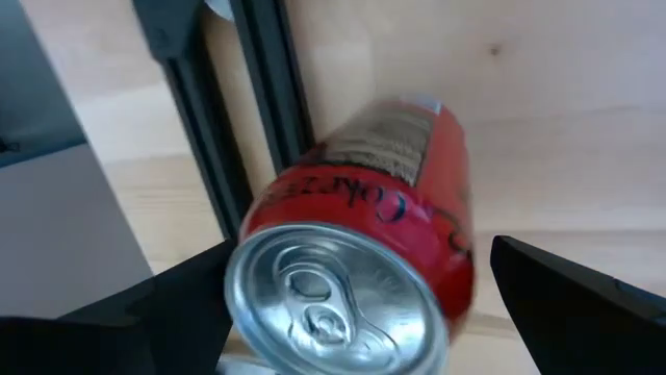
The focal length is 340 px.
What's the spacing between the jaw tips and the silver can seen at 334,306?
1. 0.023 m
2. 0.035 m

2

